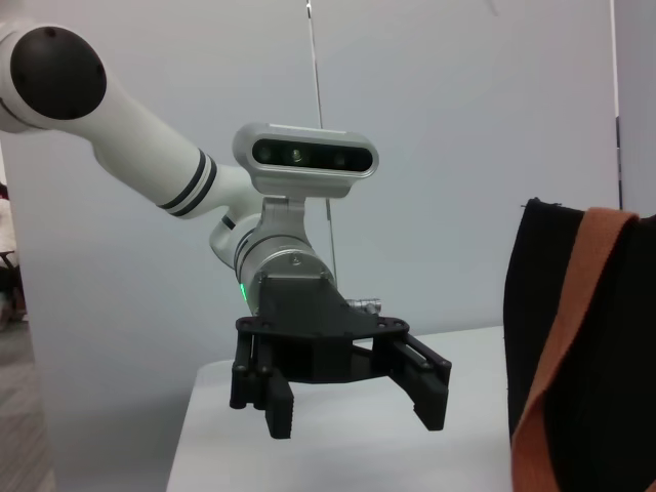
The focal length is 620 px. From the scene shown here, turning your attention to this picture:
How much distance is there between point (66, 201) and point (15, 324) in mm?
3292

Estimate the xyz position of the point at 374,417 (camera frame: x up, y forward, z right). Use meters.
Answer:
(-0.157, 0.572, 0.036)

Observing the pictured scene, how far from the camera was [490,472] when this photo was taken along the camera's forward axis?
459 millimetres

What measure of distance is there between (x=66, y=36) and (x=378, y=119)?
471mm

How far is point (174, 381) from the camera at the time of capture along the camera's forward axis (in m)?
0.81

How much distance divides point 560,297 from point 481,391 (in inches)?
13.68

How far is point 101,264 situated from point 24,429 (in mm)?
1600

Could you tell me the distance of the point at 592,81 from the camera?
85.6cm

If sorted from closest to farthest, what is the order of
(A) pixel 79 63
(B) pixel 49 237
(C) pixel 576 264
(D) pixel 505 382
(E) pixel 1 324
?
(C) pixel 576 264, (A) pixel 79 63, (D) pixel 505 382, (B) pixel 49 237, (E) pixel 1 324

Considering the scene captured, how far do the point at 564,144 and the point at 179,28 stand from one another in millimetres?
529

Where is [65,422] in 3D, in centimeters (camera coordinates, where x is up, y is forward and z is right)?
(-22.2, 79.3, -34.1)

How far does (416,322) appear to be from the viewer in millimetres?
849

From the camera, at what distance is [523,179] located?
85.6 cm

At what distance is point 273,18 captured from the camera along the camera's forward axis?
0.78 metres

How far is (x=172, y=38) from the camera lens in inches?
30.10

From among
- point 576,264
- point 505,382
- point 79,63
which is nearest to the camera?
point 576,264

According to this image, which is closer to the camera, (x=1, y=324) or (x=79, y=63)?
(x=79, y=63)

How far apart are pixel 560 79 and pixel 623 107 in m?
0.10

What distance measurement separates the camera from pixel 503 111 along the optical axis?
84.2cm

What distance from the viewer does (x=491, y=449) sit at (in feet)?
1.62

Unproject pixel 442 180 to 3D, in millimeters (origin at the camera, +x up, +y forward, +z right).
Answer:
(90, 839, 145)

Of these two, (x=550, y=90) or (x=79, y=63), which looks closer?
(x=79, y=63)
